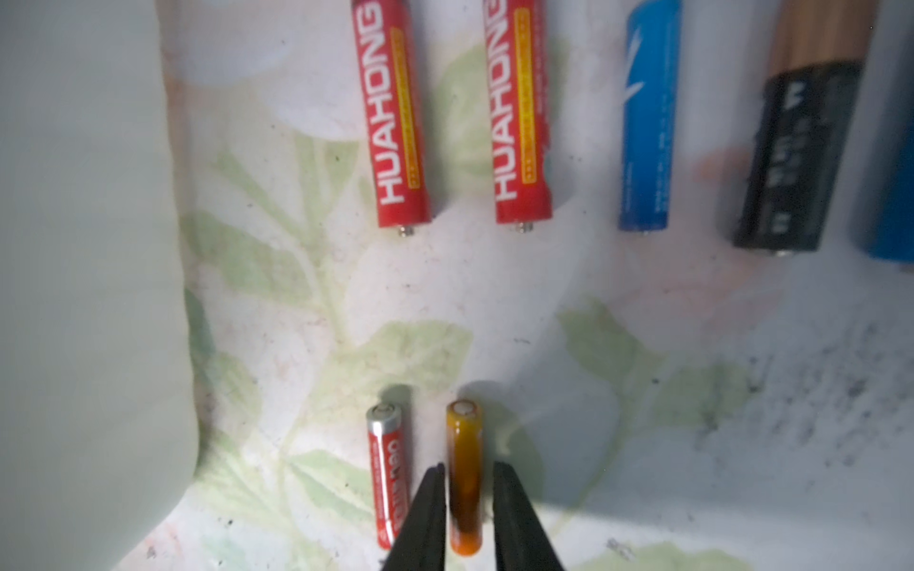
In which lateral direction, left or right, does the dark blue battery at <655, 20> sit relative to the gripper?
1: right 2: left
1
If I wanted my jaws lined up with the slim red battery at <385, 417>, how far would I slide sideways?
1: right: 2.1cm 2: left: 2.1cm
2
Is the robot's tool lined up with the orange battery at <464, 413>, allowing 1cm of error?
1: Yes 2: No
2
